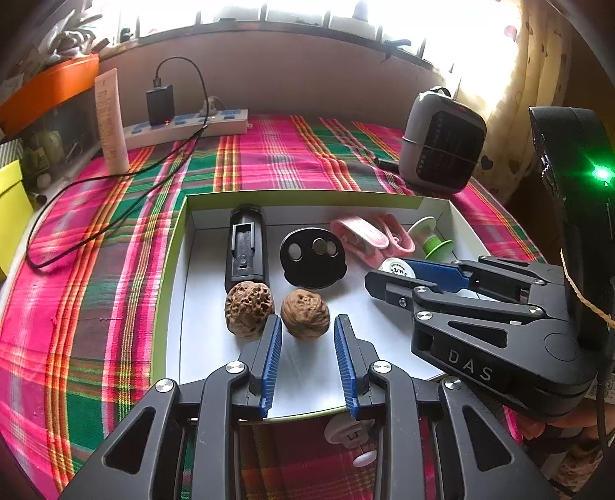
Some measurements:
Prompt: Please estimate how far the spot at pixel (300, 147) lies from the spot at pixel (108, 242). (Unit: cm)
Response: That's roughly 27.1 centimeters.

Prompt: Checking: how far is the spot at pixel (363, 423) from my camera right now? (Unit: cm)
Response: Depth: 8.9 centimeters.

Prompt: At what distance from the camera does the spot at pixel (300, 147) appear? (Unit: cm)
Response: Depth: 31.2 centimeters.

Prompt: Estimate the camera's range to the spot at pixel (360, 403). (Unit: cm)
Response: About 6.4 centimeters from the camera.

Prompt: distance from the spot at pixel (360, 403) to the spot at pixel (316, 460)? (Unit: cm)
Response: 6.3 centimeters or so.

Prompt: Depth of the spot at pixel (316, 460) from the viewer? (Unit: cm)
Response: Looks like 9.0 centimeters.

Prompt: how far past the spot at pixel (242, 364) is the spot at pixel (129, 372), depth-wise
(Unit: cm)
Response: Just about 2.2 centimeters.

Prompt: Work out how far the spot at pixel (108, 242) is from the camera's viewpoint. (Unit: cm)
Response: I'd estimate 15.6 centimeters.

